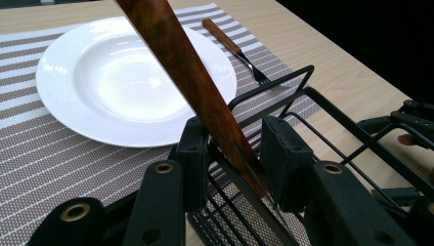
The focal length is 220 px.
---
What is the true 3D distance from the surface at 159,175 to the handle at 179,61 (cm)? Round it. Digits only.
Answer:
4
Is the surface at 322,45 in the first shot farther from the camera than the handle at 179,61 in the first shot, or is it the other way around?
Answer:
surface at 322,45 in the first shot
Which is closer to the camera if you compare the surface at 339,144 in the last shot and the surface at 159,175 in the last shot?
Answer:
surface at 159,175 in the last shot
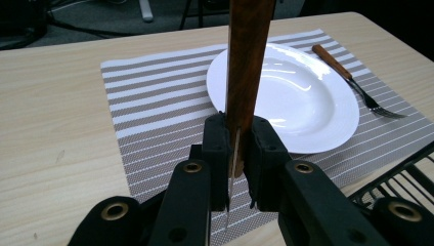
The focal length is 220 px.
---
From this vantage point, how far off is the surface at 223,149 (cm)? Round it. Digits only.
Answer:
8
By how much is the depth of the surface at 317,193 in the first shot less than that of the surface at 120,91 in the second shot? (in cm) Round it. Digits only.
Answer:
25
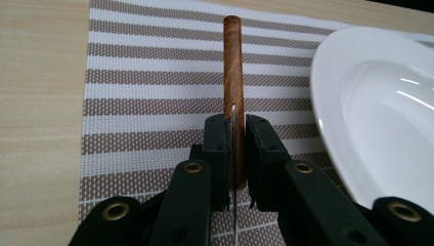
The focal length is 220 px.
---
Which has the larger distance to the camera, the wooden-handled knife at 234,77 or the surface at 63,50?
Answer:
surface at 63,50
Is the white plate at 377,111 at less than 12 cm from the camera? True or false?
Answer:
false
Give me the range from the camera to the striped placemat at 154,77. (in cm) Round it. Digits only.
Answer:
15
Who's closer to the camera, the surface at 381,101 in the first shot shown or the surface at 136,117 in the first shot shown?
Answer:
surface at 136,117 in the first shot shown
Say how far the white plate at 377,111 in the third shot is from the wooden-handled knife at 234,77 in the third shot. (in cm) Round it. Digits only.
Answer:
15
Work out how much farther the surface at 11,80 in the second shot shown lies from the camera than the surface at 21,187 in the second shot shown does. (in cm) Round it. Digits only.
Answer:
8
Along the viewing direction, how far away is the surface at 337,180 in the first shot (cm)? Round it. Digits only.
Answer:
7
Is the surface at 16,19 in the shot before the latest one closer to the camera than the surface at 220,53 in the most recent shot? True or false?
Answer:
false
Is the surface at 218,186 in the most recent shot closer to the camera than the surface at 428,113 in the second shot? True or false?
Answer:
true
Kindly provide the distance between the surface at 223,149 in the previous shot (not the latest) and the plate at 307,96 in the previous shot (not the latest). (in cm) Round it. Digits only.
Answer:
30
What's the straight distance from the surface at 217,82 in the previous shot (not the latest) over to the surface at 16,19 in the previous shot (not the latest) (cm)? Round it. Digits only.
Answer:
158
